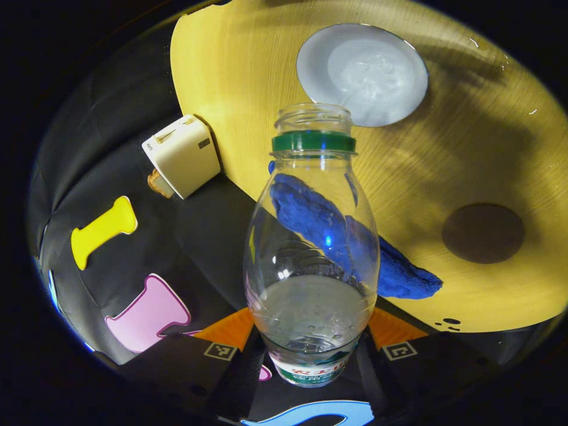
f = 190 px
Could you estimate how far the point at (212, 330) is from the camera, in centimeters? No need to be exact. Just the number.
9

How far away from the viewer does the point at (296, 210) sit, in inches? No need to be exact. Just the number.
3

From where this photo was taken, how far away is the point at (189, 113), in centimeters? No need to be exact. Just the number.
41

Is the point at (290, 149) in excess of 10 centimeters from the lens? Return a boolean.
false

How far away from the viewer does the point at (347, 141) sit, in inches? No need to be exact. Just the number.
3

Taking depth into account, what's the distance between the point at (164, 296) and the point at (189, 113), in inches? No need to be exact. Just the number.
20

